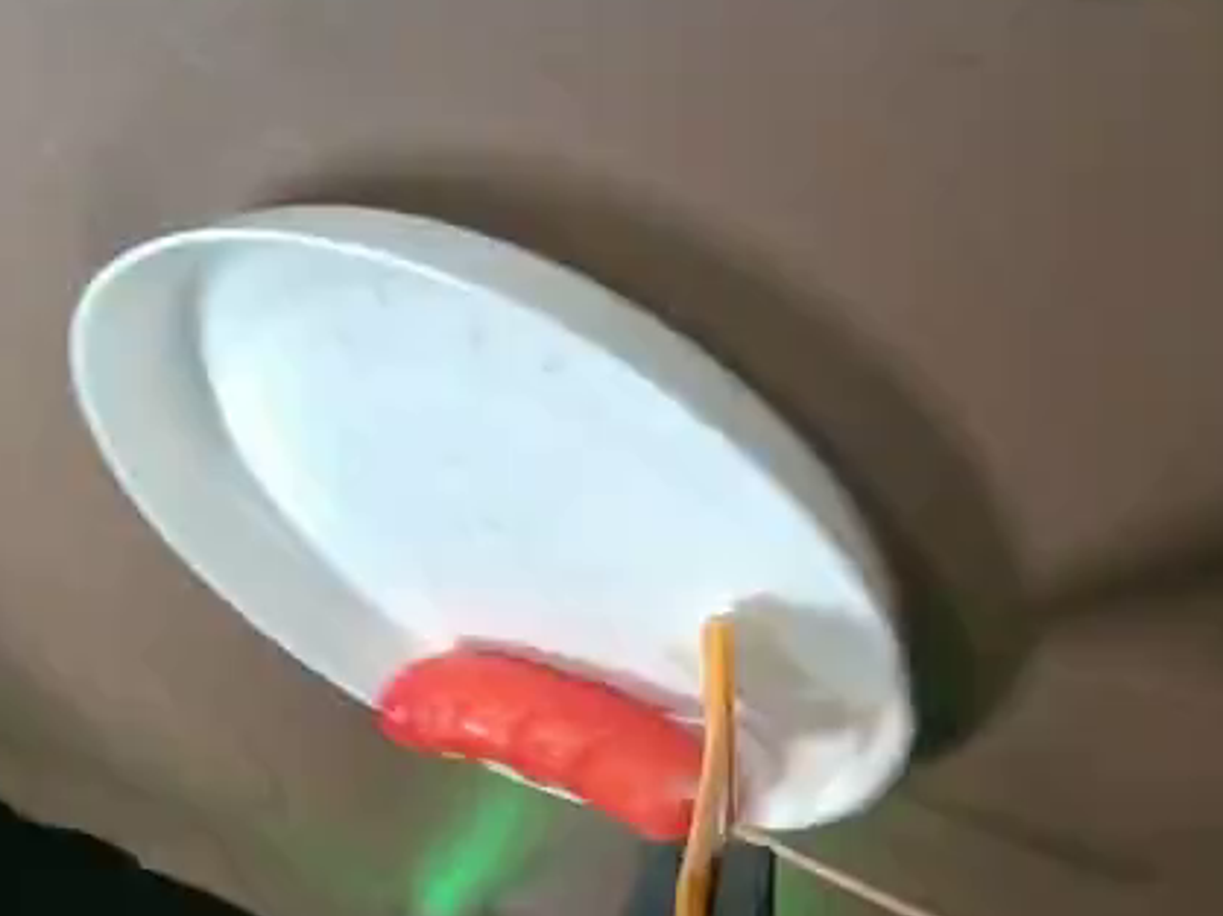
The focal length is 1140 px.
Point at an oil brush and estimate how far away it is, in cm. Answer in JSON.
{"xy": [706, 776], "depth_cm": 16.8}
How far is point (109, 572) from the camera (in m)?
0.357
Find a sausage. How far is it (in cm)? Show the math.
Position in the image: (536, 727)
Endpoints: (524, 783), (567, 670)
Size in pixels = sqrt((567 - 524)^2 + (783 - 670)^2) = 121 px
Real size: about 2.9 cm
Depth = focal length * real size / size in pixels = 1140 * 2.9 / 121 = 27.3 cm
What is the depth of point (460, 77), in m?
0.161
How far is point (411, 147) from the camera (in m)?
0.175
